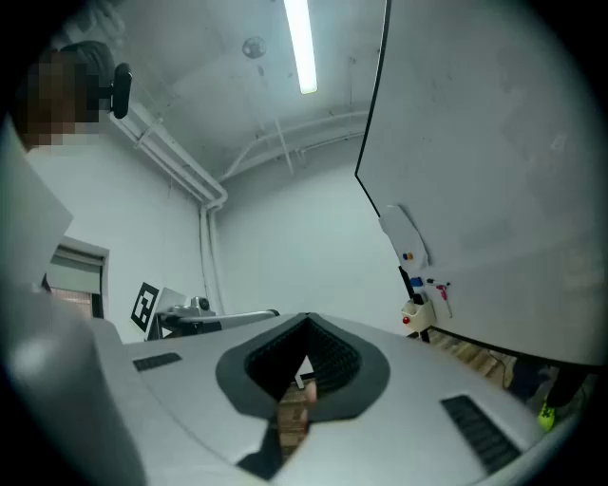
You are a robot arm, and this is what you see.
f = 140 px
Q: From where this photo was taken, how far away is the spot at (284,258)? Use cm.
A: 190.6 centimetres
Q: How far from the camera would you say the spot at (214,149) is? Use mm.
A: 1876 millimetres
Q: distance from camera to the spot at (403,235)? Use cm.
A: 54.9 centimetres
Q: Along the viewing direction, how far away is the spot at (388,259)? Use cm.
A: 173.9 centimetres
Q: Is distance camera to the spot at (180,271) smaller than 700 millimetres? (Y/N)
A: N
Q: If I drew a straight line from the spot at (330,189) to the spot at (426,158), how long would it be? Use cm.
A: 196.8 centimetres
